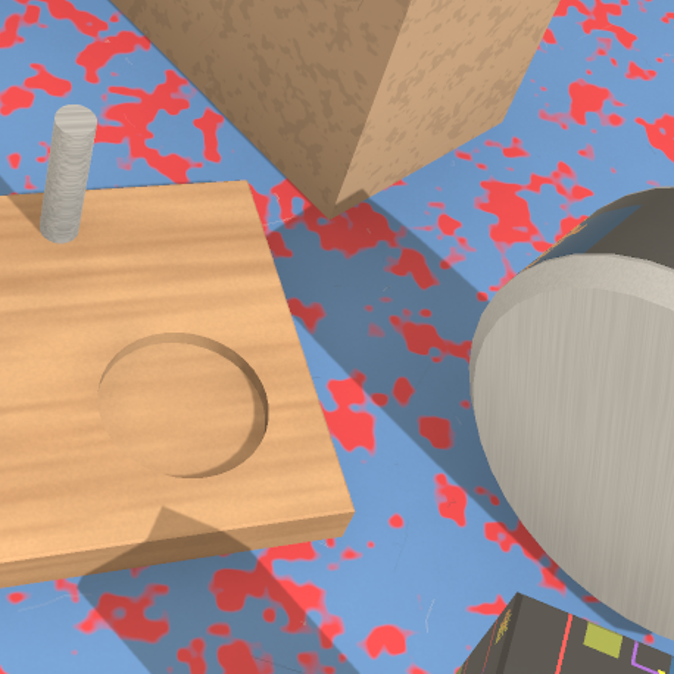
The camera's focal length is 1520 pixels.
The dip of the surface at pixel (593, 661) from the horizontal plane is 0 deg.
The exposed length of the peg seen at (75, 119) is 3 cm.
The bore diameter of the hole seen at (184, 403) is 3 cm.
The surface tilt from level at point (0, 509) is 0 deg.
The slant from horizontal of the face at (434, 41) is 90 deg.
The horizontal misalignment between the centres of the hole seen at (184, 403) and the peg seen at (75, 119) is 5 cm.
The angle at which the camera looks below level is 52 deg.
